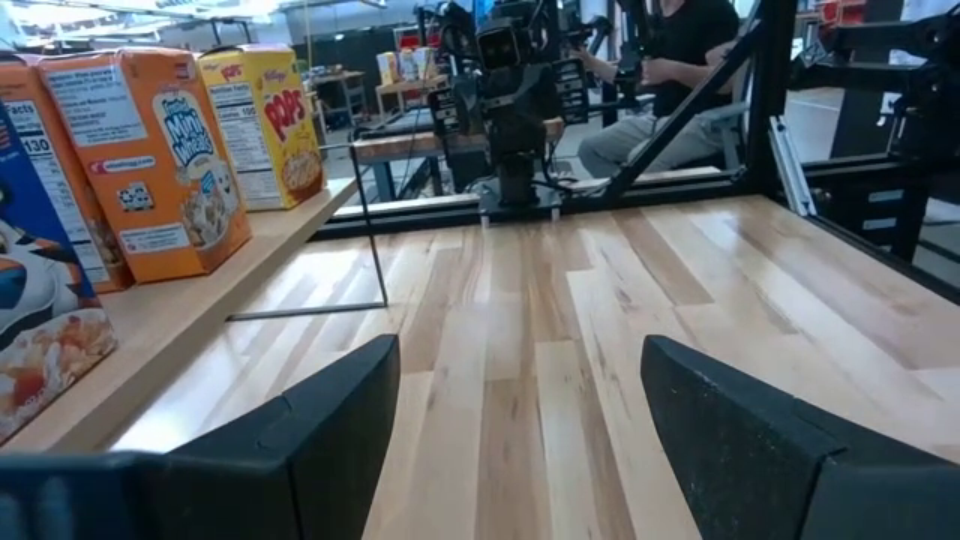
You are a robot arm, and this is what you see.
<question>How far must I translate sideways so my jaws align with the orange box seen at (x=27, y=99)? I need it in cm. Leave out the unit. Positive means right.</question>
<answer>-23</answer>
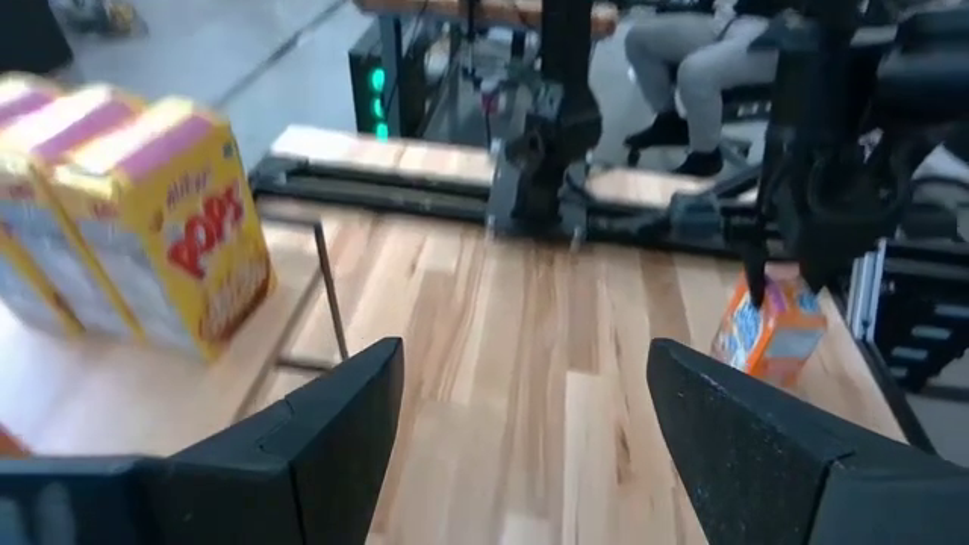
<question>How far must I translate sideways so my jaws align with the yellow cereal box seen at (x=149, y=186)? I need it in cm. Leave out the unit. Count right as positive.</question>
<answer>-16</answer>
